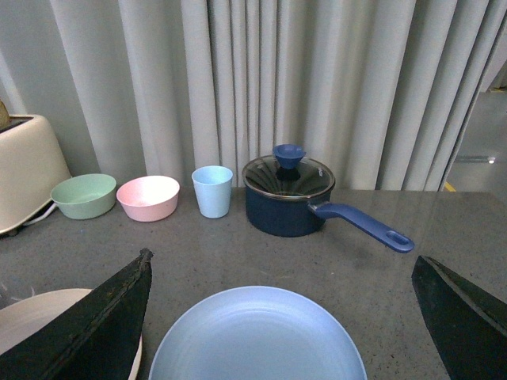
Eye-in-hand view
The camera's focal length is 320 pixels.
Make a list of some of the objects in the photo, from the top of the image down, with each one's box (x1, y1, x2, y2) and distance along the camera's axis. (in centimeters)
1. gray curtain: [0, 0, 507, 190]; 60.2 cm
2. bread slice: [0, 100, 10, 131]; 56.6 cm
3. cream toaster: [0, 115, 71, 234]; 57.9 cm
4. dark blue saucepan: [242, 145, 414, 253]; 52.5 cm
5. light blue cup: [192, 165, 233, 218]; 56.0 cm
6. green bowl: [51, 173, 116, 219]; 66.0 cm
7. pink bowl: [116, 176, 180, 222]; 65.6 cm
8. light blue plate: [149, 287, 367, 380]; 39.0 cm
9. beige plate: [0, 289, 142, 380]; 37.8 cm

